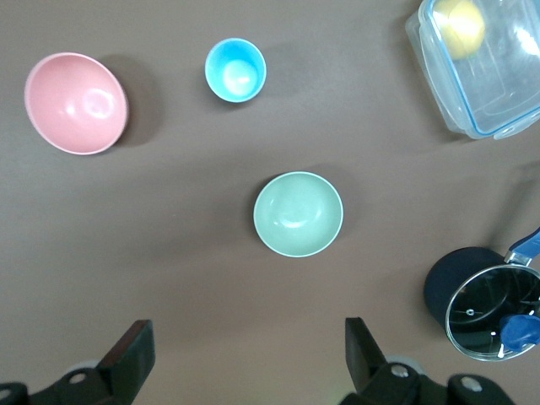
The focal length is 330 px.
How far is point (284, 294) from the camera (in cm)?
59.0
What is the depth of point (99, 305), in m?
0.589
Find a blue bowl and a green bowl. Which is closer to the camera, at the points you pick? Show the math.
Blue bowl: at (234, 67), depth ≈ 48.7 cm
Green bowl: at (299, 207), depth ≈ 54.5 cm
Compare the depths: 48.7 < 54.5
Closer to the camera: blue bowl
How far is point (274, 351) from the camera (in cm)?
62.1
